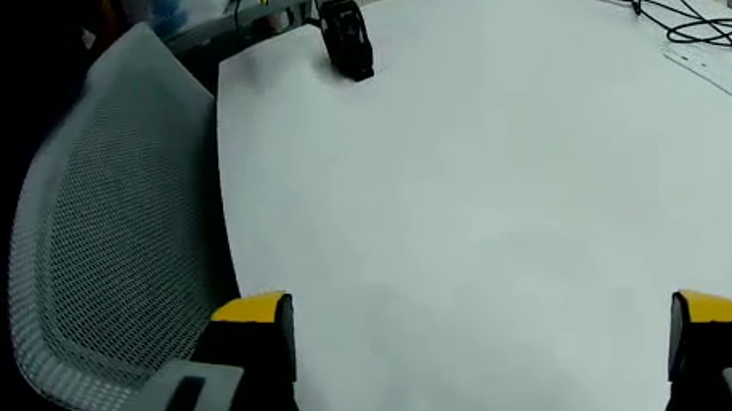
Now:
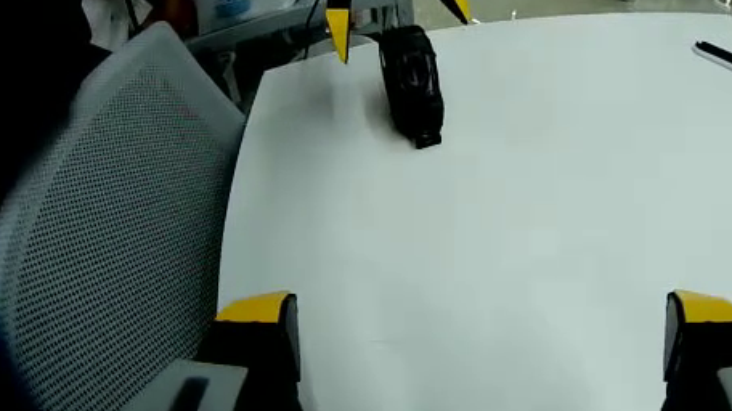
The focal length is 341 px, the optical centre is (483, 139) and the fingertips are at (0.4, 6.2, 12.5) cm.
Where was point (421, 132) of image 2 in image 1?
[358, 70]
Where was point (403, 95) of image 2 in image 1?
[342, 45]
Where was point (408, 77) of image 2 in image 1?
[346, 29]
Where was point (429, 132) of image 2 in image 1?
[365, 67]
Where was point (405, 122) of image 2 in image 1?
[345, 66]
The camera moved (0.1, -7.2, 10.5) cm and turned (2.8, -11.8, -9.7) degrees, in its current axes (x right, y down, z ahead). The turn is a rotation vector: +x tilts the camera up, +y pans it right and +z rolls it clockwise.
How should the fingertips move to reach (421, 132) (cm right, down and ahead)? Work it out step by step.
In image 1: (358, 70)
Lens distortion: too large to triangulate
Depth: about 29.5 cm
Right of the camera = (x - centre x) * depth / focal length = (421 - 483) * 29.5 / 341 = -5.4 cm
Down from the camera = (y - centre y) * depth / focal length = (132 - 139) * 29.5 / 341 = -0.6 cm
Offset = (right, down, depth) - fingertips = (-5.4, -0.6, 29.5) - (0.4, 6.2, 12.5) = (-5.8, -6.8, 17.0) cm
Would the fingertips close on that exact spot? no
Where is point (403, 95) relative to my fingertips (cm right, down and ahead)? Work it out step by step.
In image 1: (342, 45)
Lens distortion: too large to triangulate
Depth: about 28.8 cm
Right of the camera: about -6.9 cm
Down from the camera: about -3.8 cm
Offset = (right, down, depth) - fingertips = (-6.9, -3.8, 28.8) - (0.4, 6.2, 12.5) = (-7.3, -10.0, 16.3) cm
Would the fingertips close on that exact spot? no
